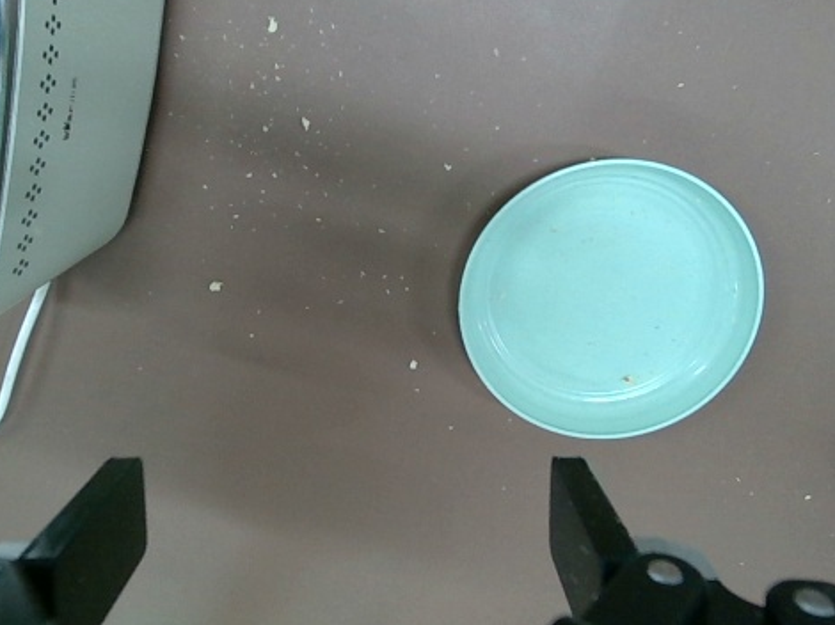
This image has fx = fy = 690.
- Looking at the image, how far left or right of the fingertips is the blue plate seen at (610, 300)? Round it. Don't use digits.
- right: sixteen centimetres
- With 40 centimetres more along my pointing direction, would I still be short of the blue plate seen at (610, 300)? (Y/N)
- N
